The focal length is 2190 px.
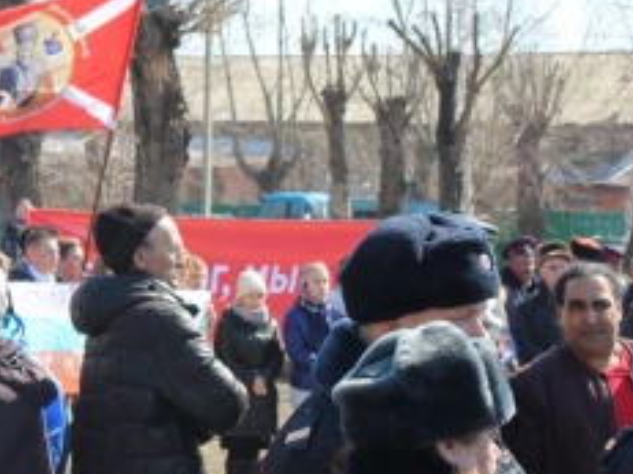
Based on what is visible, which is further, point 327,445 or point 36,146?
point 36,146

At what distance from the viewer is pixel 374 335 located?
4.72 meters

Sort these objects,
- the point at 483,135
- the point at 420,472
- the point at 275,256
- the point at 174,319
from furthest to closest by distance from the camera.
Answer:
1. the point at 483,135
2. the point at 275,256
3. the point at 174,319
4. the point at 420,472

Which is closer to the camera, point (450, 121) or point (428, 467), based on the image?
point (428, 467)

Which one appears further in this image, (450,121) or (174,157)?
(450,121)

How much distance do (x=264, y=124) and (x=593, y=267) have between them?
69440 mm

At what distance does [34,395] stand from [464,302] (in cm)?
231

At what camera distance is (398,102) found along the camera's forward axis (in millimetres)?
50641

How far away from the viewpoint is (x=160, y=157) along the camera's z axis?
24578 millimetres

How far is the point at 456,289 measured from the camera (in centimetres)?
457

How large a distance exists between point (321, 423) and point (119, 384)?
198cm

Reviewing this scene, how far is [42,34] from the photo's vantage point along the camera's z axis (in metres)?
13.8

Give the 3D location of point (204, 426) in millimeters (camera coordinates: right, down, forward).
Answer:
(-343, 579, 6692)

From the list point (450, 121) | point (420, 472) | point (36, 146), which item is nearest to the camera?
point (420, 472)

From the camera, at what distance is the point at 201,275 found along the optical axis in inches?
552

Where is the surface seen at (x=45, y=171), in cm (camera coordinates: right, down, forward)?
(-667, -162, 5358)

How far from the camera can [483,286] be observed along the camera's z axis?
4.57m

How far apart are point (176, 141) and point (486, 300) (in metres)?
20.0

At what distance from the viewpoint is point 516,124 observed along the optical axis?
63.8 m

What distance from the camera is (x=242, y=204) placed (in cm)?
6982

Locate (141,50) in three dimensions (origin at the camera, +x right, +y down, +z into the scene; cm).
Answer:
(-189, -202, 2362)

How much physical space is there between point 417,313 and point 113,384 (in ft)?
7.35

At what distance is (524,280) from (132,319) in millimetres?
8140
